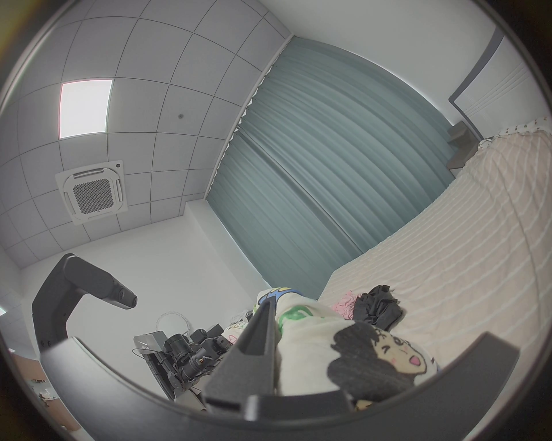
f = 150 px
### How far does the camera sit from point (345, 172)?
(A) 4.9 feet
(B) 10.1 feet
A

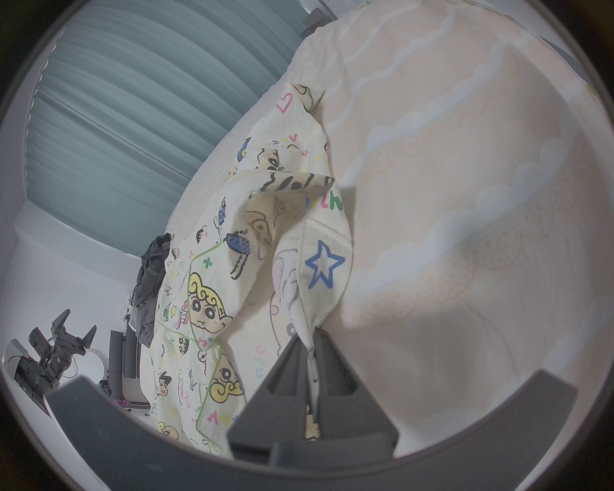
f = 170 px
### How far does the camera sit from point (409, 113)?
(A) 0.3 feet
(B) 0.1 feet
A

